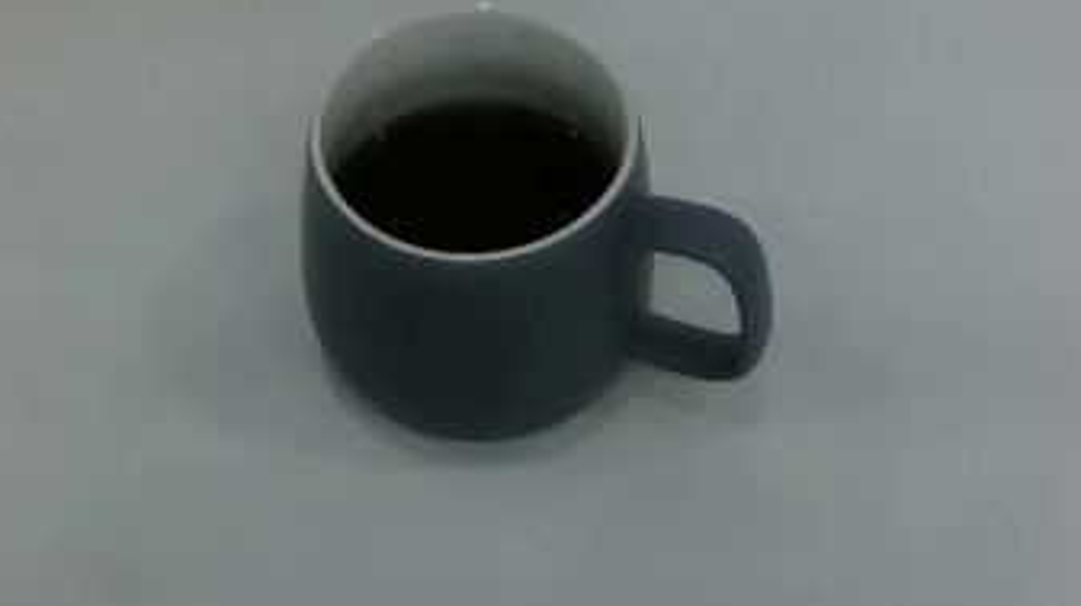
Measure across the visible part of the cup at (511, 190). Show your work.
Physical span ≈ 11.2 cm
Endpoints: (463, 10), (571, 413)
Apparent span = sqrt((571 - 463)^2 + (413 - 10)^2) = 417 px
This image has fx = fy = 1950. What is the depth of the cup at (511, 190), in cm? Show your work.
Depth = focal length * physical span / apparent span = 1950 * 11.2 / 417 = 52.4 cm
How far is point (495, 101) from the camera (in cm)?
53.7
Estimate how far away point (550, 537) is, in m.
0.526
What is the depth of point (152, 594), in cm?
51.4
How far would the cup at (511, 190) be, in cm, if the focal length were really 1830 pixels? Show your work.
Depth = focal length * physical span / apparent span = 1830 * 11.2 / 417 = 49.2 cm
